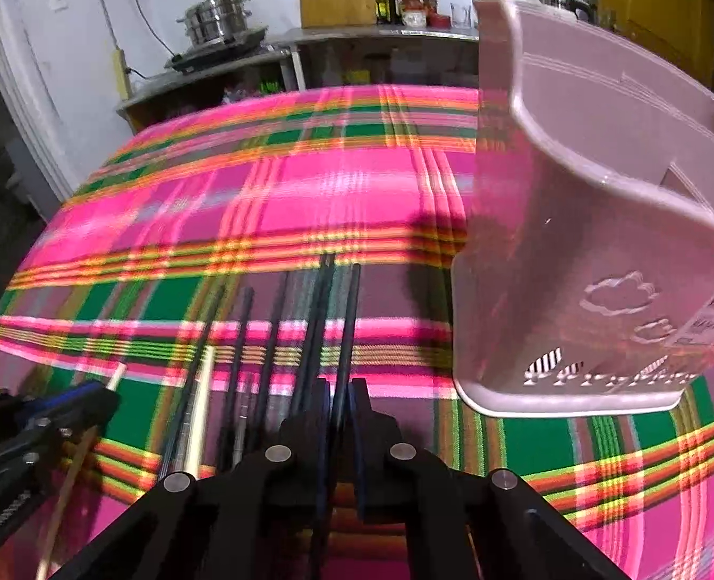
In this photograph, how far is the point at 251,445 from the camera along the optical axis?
12.2 centimetres

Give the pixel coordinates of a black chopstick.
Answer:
(349, 313)

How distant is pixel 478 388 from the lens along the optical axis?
0.406ft

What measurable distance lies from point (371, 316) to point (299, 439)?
0.084 m

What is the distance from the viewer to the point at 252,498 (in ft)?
0.191

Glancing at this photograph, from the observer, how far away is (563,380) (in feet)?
0.344

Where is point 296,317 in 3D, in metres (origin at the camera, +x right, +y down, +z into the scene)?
(-0.030, 0.014, 0.163)

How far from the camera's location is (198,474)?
114 mm

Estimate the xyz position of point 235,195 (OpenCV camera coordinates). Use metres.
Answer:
(-0.096, -0.077, 0.241)

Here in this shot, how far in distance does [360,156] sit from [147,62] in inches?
58.73

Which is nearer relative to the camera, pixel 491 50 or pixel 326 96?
pixel 491 50

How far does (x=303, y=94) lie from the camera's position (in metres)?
0.414

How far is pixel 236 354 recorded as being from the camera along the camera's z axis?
15.1 centimetres

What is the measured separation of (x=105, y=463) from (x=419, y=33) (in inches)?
46.54

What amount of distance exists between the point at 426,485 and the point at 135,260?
0.245m

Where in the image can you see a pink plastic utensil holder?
(576, 217)

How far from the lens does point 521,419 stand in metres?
0.120

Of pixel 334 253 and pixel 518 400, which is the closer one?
pixel 518 400

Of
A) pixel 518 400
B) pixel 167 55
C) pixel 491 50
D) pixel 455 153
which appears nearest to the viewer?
pixel 491 50
